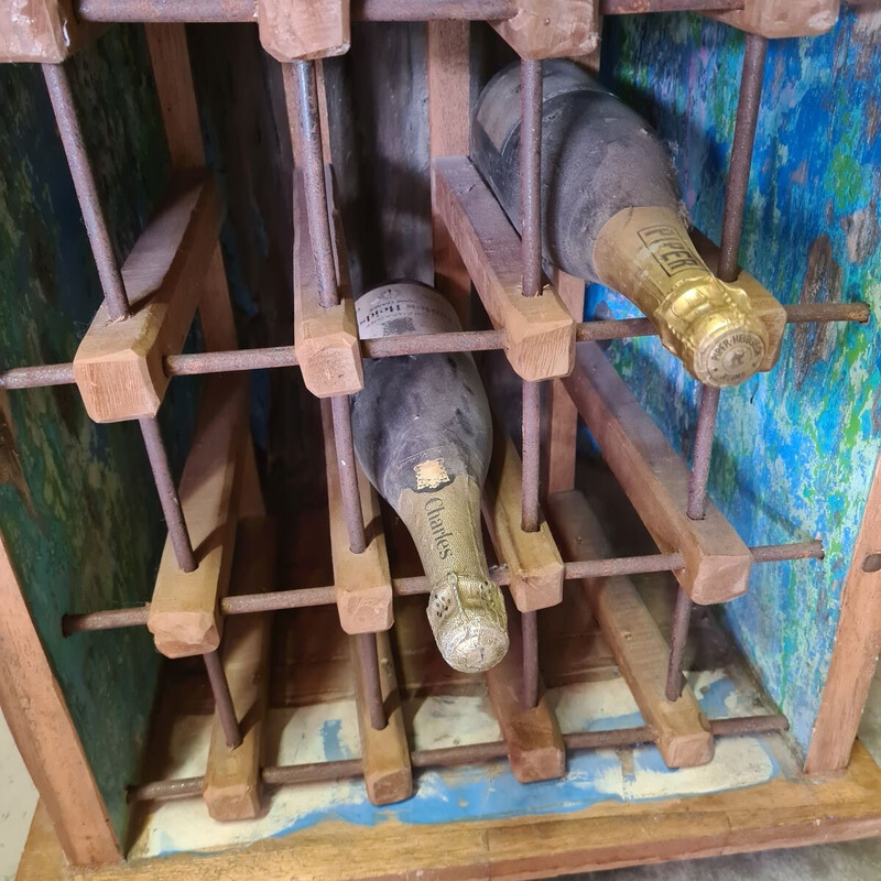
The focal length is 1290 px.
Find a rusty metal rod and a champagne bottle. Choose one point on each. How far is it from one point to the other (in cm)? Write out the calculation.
Rusty metal rod: pixel (420, 584), depth ≈ 67.2 cm
Champagne bottle: pixel (434, 467), depth ≈ 66.8 cm
Difference in the image plane ≈ 6.1 cm
Depth difference = 67.2 − 66.8 = 0.4 cm
Distance = √(difference in the image plane² + depth difference²) = √(6.1² + 0.4²) = 6.1 cm
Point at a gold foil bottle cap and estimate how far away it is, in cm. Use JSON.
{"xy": [715, 332], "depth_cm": 51.9}
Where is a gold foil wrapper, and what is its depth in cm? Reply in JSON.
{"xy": [455, 568], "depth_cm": 59.1}
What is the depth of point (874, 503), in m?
0.660
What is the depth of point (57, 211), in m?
0.694
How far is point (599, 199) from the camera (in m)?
0.627
